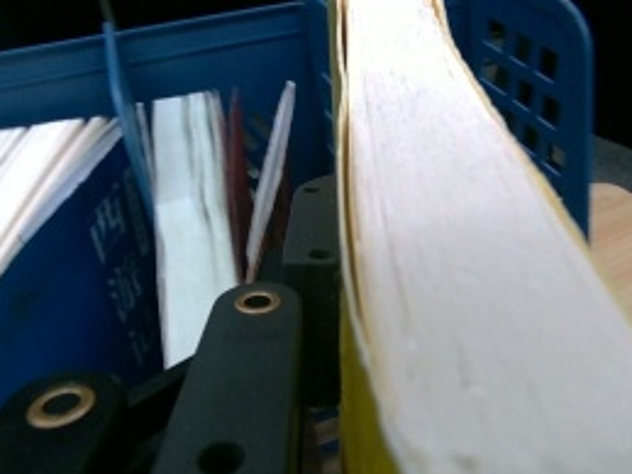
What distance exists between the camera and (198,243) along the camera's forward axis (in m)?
0.15

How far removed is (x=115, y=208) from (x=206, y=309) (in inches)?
4.25

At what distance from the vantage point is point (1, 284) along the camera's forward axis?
148 millimetres

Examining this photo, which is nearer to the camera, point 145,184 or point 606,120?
point 145,184

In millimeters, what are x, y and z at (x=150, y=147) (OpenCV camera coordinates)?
(-59, -32, 194)

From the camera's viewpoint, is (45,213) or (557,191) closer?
(45,213)

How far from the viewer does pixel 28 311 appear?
0.523 ft

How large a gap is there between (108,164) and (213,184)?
55 millimetres

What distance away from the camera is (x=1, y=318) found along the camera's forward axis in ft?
0.48

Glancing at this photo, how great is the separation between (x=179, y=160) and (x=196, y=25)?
74mm

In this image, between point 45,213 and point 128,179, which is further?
point 128,179

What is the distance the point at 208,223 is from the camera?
6.10 inches

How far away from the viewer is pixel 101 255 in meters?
0.20

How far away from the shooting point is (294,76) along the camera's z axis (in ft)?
0.81

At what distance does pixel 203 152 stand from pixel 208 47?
0.226 feet

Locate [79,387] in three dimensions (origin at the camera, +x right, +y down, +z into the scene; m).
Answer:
(-0.028, 0.018, 0.065)

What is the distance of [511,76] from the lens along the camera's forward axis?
0.24 m

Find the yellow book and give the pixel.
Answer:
(479, 309)
